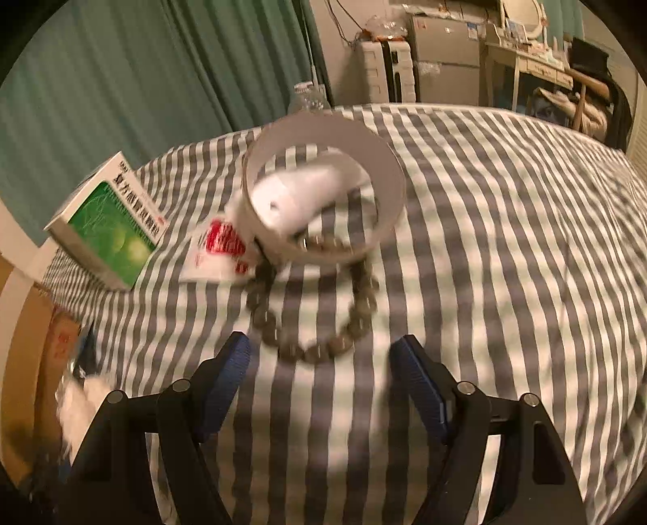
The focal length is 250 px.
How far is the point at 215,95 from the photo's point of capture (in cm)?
140.2

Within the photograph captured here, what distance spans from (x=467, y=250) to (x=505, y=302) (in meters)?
0.037

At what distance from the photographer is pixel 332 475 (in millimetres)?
83

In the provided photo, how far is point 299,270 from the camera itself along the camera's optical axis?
14.5cm

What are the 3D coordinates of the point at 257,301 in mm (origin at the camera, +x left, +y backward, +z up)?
(36, -132, -17)

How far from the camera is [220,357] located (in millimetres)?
89

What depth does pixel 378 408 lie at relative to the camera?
98 mm

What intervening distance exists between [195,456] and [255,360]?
74 millimetres

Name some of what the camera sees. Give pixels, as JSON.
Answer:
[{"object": "carton", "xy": [108, 230]}, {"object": "white tape ring", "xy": [323, 194]}]

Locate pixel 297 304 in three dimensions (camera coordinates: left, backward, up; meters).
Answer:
(0.014, -0.133, -0.018)

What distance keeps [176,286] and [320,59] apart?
1.786 meters

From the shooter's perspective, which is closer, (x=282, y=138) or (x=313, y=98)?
(x=282, y=138)

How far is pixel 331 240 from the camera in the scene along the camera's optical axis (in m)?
0.149

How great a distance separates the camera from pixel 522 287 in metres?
0.106

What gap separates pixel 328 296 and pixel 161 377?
11.8cm

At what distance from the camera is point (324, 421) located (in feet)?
0.323

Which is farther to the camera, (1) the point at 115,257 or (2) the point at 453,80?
(2) the point at 453,80

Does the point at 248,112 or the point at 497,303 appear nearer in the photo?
the point at 497,303
